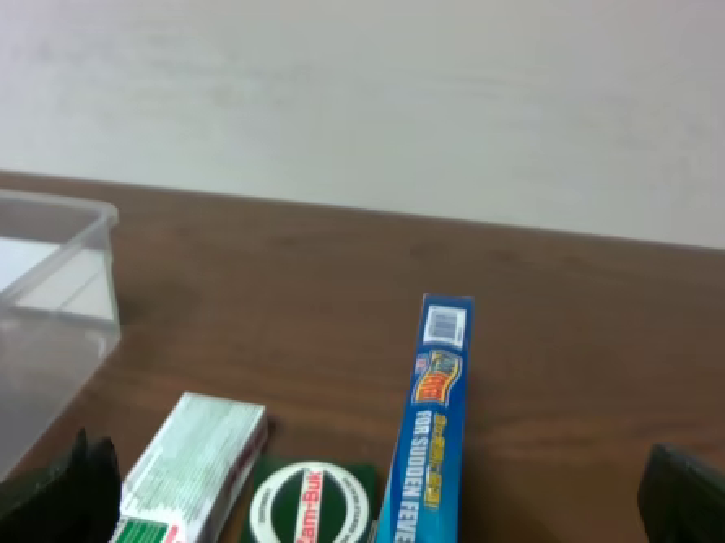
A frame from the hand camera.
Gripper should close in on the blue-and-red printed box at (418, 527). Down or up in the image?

down

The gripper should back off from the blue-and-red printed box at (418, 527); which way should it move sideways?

left

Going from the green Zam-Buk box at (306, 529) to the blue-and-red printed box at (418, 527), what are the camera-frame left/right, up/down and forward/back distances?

right by 4.5 centimeters / up by 4.1 centimeters / back by 8.8 centimeters

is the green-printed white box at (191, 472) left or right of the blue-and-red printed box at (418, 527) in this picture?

left

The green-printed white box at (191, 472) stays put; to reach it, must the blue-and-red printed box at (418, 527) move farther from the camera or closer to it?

farther

